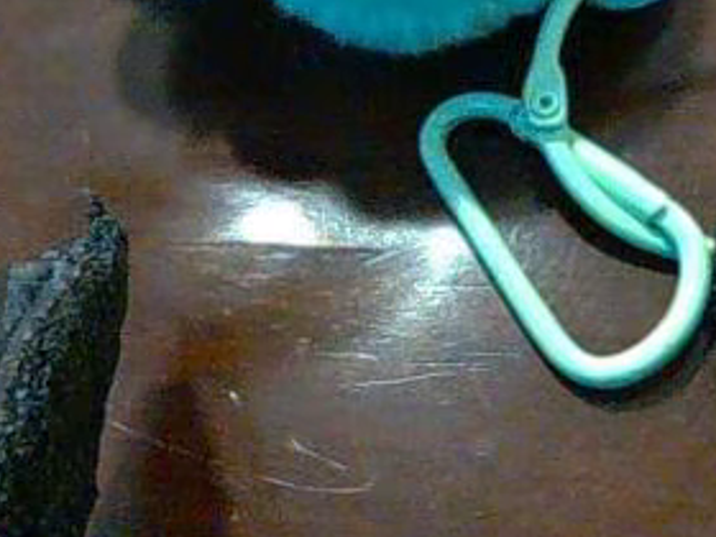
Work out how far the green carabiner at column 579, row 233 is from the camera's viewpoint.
12.3 centimetres
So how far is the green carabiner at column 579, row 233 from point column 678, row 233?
1.2 centimetres
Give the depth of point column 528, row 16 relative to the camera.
13.5 centimetres
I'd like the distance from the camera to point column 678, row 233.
11.6 centimetres
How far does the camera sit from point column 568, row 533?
11.0 centimetres
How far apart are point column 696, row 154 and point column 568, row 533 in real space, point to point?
4.8 centimetres
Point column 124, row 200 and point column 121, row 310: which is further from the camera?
point column 124, row 200
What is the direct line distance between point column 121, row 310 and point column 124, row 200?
3.7 centimetres
